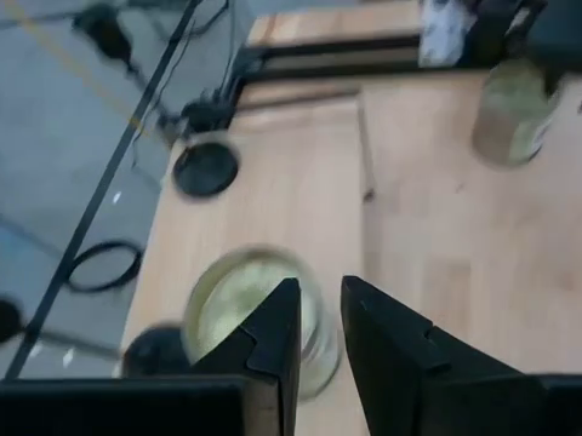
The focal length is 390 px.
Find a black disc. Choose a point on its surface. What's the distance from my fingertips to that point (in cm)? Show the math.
Where the fingertips would meet: at (316, 290), depth ~ 11.0 cm
Black disc: at (205, 171), depth ~ 37.0 cm
Ahead = object depth - fingertip depth = 37.0 - 11.0 = 26.0 cm
Right of the fingertips ~ -8.0 cm
Down from the fingertips ~ -6.7 cm
Total distance = sqrt(ahead**2 + right**2 + down**2) = sqrt(26.0**2 + (-8.0)**2 + (-6.7)**2) = 28.0 cm
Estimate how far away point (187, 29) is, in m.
2.371
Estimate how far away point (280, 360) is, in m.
0.063
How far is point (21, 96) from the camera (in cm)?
250.1
